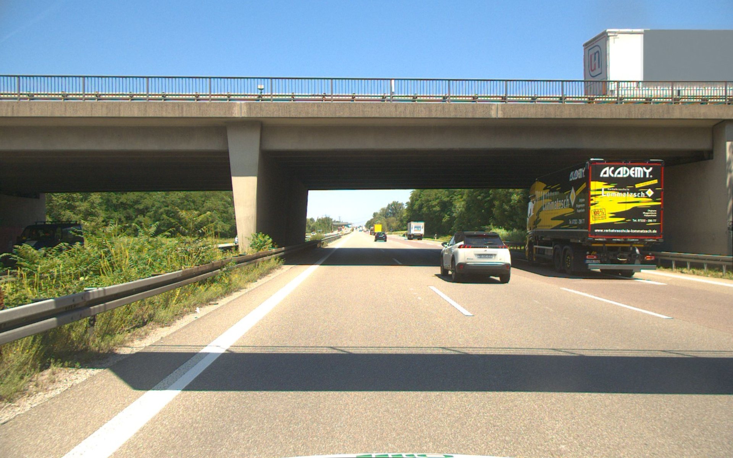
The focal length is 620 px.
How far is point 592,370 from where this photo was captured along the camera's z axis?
705cm

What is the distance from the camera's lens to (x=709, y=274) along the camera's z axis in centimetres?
2432

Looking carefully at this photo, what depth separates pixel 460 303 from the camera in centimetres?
1314

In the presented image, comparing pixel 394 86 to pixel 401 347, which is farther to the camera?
pixel 394 86

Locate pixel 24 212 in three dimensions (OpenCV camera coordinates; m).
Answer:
(-26.89, -0.98, 47.64)

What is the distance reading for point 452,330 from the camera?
9.62 meters

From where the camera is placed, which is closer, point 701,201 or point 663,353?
point 663,353

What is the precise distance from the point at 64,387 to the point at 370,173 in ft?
116

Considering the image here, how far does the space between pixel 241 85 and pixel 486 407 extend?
21.9 m

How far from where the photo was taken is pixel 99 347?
7737 mm

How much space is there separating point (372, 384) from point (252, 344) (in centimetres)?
273

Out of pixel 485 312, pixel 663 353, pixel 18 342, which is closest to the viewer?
pixel 18 342

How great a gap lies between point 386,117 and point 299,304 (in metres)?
14.3

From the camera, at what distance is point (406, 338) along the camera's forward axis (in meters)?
8.95

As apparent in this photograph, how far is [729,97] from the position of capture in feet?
91.4

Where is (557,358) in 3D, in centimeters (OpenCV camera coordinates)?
(226, 156, 756)

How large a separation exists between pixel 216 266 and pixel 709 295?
1223 centimetres

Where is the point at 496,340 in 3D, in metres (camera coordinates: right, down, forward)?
(1.78, 1.57, 8.82)

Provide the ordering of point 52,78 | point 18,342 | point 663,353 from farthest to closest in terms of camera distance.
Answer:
point 52,78 → point 663,353 → point 18,342

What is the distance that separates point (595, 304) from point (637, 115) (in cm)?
1569

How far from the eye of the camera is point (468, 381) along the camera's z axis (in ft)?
20.7

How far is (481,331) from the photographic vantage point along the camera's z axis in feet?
31.5

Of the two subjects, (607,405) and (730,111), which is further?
(730,111)
